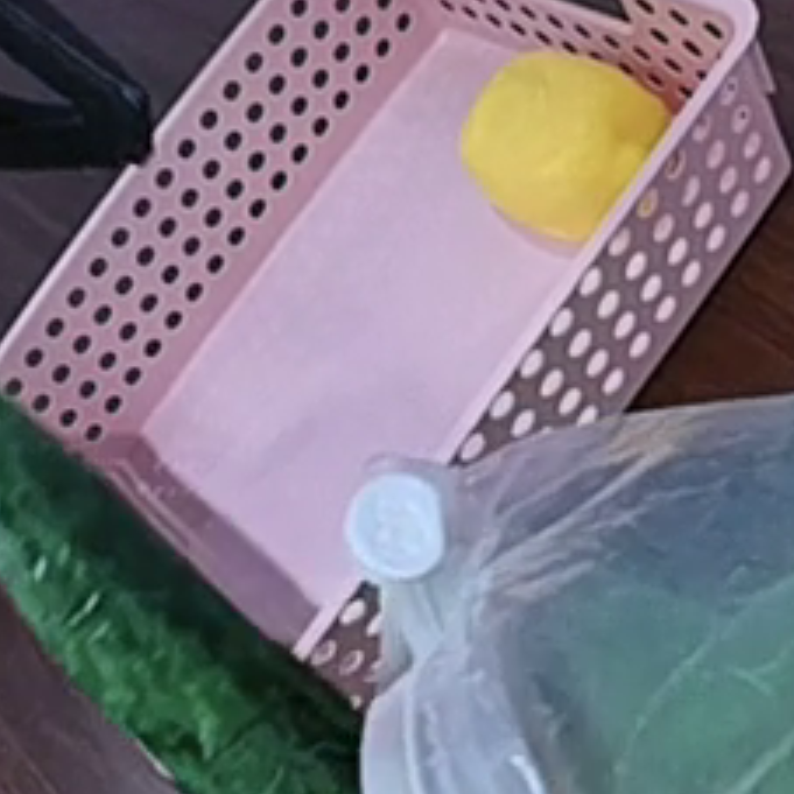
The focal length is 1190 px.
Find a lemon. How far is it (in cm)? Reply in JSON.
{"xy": [561, 134], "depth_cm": 39.2}
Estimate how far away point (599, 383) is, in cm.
38.2
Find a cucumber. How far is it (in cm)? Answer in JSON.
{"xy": [257, 739], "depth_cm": 14.3}
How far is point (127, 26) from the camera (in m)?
0.652
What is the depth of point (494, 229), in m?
0.459
